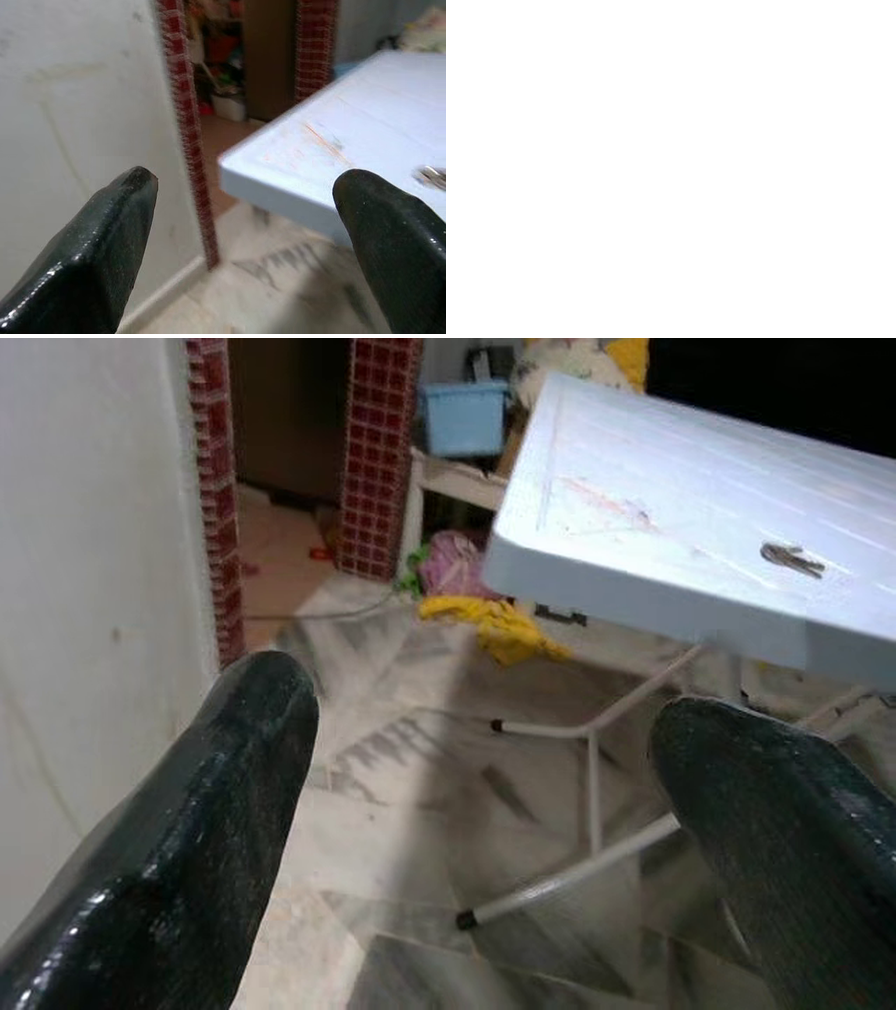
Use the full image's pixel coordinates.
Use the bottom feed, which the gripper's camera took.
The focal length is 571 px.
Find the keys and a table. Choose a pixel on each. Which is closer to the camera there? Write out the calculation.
Keys: at (793, 557), depth ≈ 46.7 cm
Table: at (671, 491), depth ≈ 54.9 cm
Comparison: 46.7 < 54.9
Answer: keys
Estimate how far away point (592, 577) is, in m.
0.394
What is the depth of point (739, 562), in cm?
43.2
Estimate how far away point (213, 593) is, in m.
0.776
